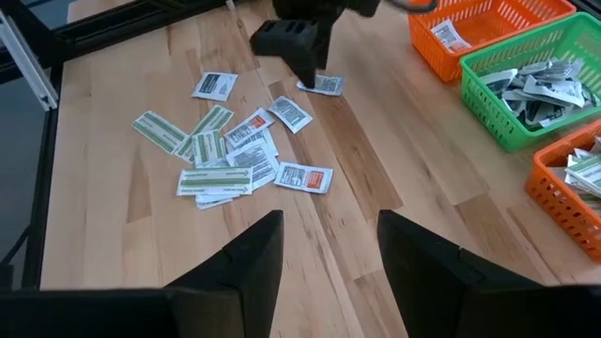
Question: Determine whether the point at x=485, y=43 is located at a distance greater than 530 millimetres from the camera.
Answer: nope

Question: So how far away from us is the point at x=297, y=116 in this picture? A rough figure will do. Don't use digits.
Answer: three hundred eighty-six millimetres

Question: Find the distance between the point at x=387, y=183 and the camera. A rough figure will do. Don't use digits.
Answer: three hundred thirty millimetres

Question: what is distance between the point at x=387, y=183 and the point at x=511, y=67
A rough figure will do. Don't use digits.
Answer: two hundred seven millimetres

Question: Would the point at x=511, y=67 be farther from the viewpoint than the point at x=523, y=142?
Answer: yep

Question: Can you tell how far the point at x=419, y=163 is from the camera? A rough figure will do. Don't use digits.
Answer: three hundred thirty-six millimetres

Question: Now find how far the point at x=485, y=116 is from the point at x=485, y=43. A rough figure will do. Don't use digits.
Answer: seventy-nine millimetres

